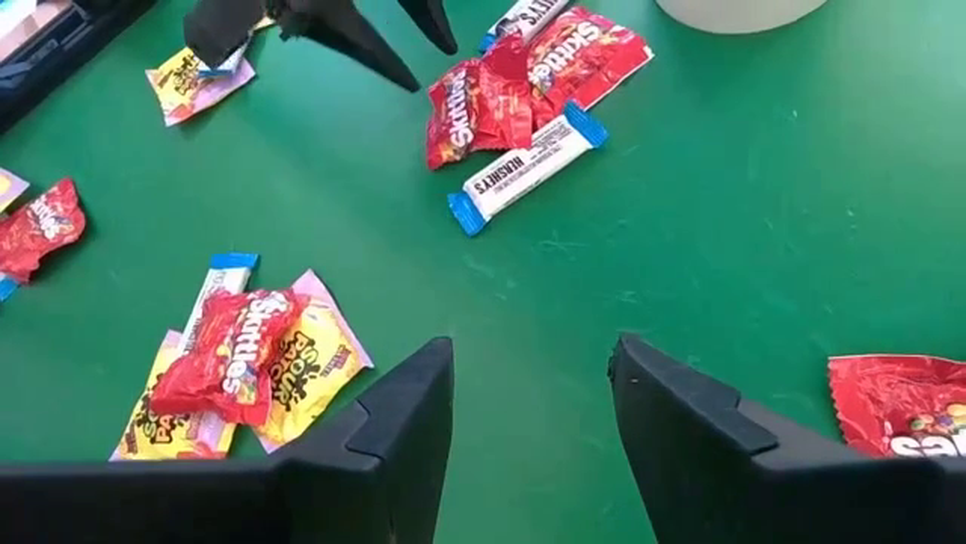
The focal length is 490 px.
If a person described the red candy packet at <897, 392> as being to the left of the yellow packet at <162, 437> here, did they make an error?
yes
If the red candy packet at <897, 392> were mistakenly moved to exactly where the yellow packet at <162, 437> is, would it shift to the left or right?
left
